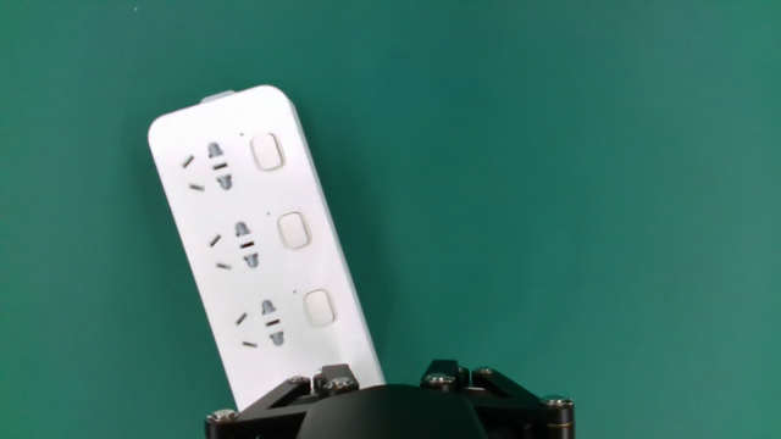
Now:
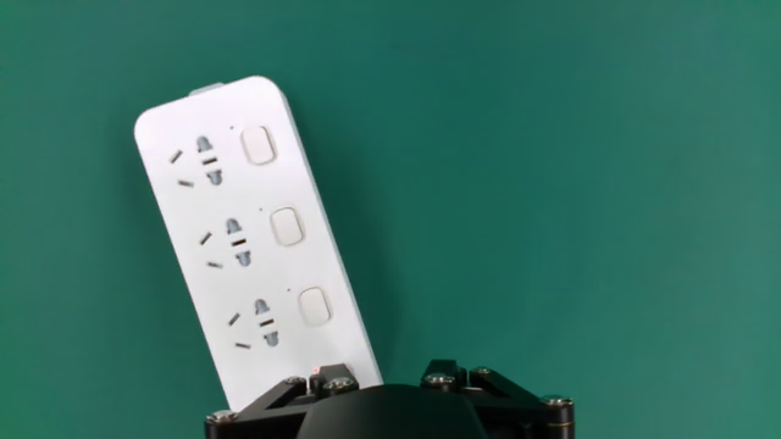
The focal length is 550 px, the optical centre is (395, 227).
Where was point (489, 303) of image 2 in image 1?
[489, 306]
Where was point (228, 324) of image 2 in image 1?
[236, 324]
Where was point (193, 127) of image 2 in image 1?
[205, 133]
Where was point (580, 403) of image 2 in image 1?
[579, 403]
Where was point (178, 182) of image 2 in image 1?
[190, 186]
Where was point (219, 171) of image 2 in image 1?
[229, 176]
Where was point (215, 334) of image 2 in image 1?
[223, 333]
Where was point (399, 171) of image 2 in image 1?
[403, 177]
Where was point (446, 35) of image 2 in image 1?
[449, 46]
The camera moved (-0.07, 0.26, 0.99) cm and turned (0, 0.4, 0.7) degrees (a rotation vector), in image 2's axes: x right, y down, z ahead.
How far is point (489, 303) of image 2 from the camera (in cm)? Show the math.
Same point in image 1: (489, 306)
Lens distortion: small
With the camera's turn undone = (489, 306) rotated by (0, -0.4, -0.7) degrees = (486, 305)
Disparity in x = 486 − 489 = -3 px, too small to triangulate
Depth by eye ≈ 31.7 cm
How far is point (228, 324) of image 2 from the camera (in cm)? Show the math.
Same point in image 1: (236, 324)
Lens distortion: small
With the camera's turn undone = (236, 324) rotated by (0, -0.4, -0.7) degrees = (233, 326)
Disparity in x = 233 − 228 = 5 px, too small to triangulate
Depth by eye ≈ 28.2 cm
